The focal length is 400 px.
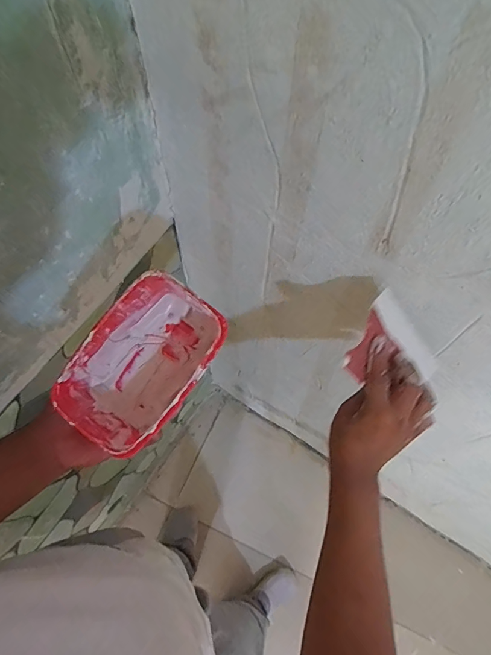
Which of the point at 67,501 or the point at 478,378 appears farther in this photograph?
the point at 67,501

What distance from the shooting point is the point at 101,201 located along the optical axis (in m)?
0.492

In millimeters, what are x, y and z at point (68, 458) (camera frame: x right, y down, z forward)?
(-174, 129, 393)

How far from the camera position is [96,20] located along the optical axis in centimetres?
36.6

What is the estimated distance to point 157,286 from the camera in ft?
1.316

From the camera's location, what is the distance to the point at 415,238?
40.5 cm

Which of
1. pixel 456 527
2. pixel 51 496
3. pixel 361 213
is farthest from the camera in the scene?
pixel 456 527

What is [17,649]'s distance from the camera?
0.792ft

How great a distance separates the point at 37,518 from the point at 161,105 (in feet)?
2.625

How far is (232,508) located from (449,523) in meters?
0.682

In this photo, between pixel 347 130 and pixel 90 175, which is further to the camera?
pixel 90 175

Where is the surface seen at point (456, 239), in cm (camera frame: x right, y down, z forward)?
(19.9, -8.3, 37.7)

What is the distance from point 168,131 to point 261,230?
0.578ft

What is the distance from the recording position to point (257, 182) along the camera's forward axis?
478mm

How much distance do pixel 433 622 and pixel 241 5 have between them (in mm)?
1748

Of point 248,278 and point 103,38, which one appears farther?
point 248,278

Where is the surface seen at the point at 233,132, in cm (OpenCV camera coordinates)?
(-1.3, -21.2, 43.4)

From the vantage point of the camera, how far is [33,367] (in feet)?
1.779

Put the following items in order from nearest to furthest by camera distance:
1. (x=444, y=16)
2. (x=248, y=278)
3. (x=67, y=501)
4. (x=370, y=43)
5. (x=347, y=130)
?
1. (x=444, y=16)
2. (x=370, y=43)
3. (x=347, y=130)
4. (x=248, y=278)
5. (x=67, y=501)

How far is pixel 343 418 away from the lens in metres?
0.447

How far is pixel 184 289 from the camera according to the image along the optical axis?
35.9 centimetres

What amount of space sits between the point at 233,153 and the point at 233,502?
1231mm

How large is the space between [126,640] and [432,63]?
1.577 ft
